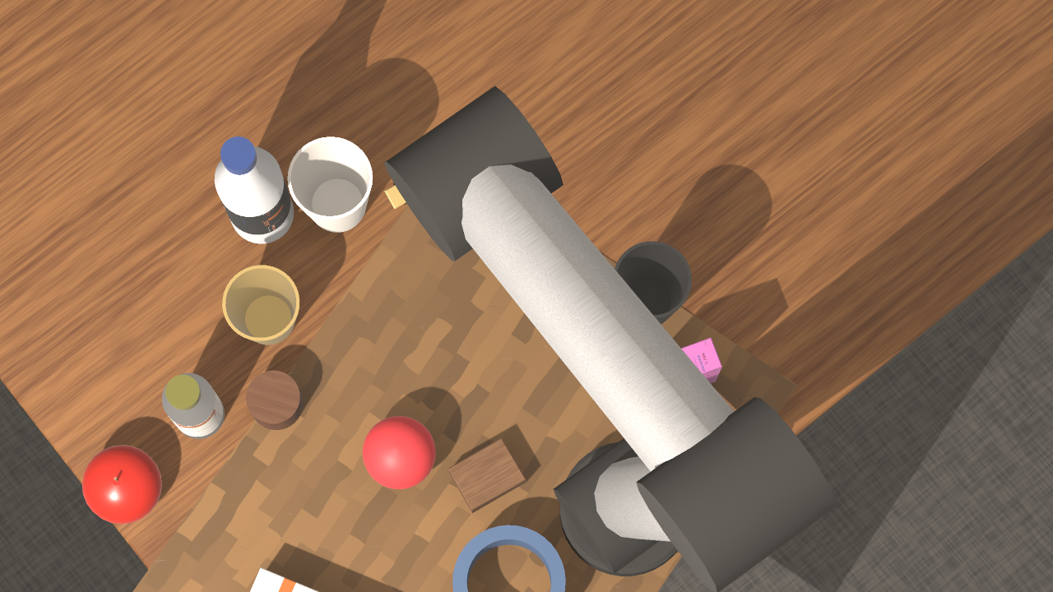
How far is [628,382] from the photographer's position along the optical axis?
1.928 metres

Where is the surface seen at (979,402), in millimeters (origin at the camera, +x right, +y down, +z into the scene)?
(539, 127, 3340)

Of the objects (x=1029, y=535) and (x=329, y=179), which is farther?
(x=1029, y=535)

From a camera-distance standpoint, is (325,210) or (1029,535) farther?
(1029,535)

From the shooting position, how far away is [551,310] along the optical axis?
1984 millimetres

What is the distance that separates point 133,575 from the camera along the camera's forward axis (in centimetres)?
329.9

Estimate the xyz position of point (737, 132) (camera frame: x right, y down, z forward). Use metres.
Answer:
(0.199, -0.154, 2.651)

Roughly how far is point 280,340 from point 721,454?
2.684ft

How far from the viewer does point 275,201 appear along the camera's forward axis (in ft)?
8.228

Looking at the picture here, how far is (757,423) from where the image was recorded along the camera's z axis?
6.128ft

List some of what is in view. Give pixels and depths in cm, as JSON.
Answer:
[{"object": "cylinder", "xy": [274, 400], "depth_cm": 256.0}, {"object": "ball", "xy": [399, 452], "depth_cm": 252.4}]

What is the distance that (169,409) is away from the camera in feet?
8.181

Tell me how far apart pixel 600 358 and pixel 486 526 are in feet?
2.158

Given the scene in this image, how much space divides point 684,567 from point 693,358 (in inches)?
32.59

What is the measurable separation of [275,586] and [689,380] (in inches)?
28.34

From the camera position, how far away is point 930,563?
330.4 cm

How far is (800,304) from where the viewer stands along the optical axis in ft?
8.596
